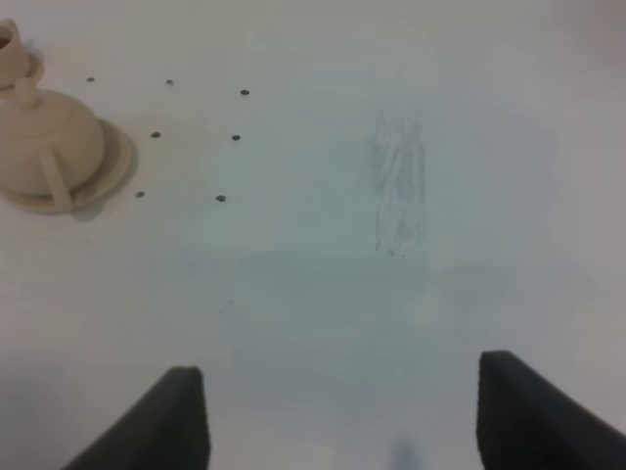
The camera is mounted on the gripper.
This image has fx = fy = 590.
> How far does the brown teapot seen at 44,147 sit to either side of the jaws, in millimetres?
left 196
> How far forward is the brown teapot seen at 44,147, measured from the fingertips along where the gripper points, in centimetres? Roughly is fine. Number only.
33
